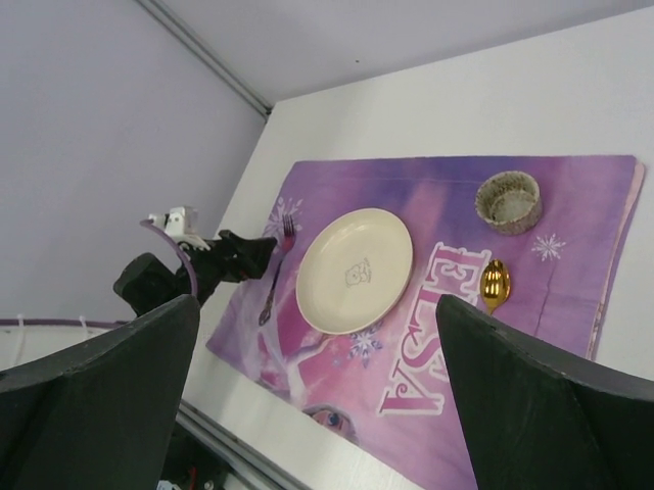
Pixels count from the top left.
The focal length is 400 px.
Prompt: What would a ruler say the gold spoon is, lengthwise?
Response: Roughly 5.6cm

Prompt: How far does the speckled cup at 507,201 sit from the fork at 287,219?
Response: Roughly 40.0cm

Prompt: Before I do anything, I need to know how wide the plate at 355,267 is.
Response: Roughly 20.3cm

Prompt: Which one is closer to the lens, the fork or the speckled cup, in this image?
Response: The speckled cup

